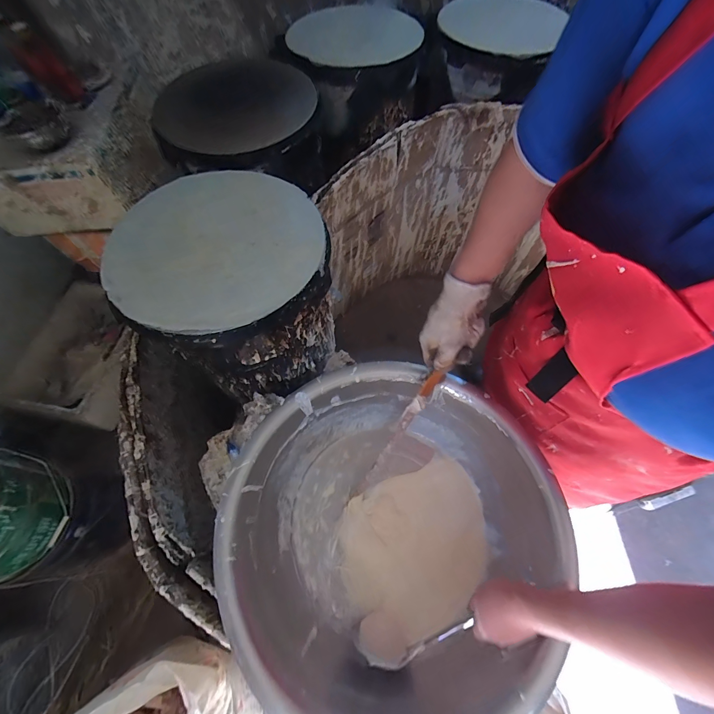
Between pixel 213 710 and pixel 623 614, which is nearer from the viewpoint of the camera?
pixel 623 614

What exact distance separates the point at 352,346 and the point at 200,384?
25.86 inches

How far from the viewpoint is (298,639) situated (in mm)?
545

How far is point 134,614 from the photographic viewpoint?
0.876 metres

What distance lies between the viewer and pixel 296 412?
0.566m

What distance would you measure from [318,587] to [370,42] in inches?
56.59

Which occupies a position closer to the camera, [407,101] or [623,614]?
[623,614]

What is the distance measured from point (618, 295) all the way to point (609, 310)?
1.3 centimetres

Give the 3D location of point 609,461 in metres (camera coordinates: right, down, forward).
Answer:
(0.336, 0.139, 0.435)

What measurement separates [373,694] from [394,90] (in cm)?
136.7

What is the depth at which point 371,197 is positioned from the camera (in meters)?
1.016

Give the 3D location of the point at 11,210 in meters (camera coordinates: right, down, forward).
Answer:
(-0.845, -0.357, 0.800)

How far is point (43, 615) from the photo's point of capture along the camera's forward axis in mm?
1031

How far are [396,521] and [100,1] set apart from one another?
180.2 centimetres

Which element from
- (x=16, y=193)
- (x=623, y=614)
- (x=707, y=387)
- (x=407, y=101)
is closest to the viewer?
(x=707, y=387)

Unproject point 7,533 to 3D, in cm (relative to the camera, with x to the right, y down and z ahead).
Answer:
(-78.8, 39.9, 73.8)

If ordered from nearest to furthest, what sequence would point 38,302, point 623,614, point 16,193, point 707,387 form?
point 707,387 < point 623,614 < point 16,193 < point 38,302

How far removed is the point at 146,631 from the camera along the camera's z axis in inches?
33.07

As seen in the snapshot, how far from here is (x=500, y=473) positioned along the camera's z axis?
578mm

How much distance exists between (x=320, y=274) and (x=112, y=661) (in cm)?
102.1

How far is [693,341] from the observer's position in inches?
7.53

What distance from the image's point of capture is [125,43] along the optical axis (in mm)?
1102

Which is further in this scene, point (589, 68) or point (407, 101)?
point (407, 101)
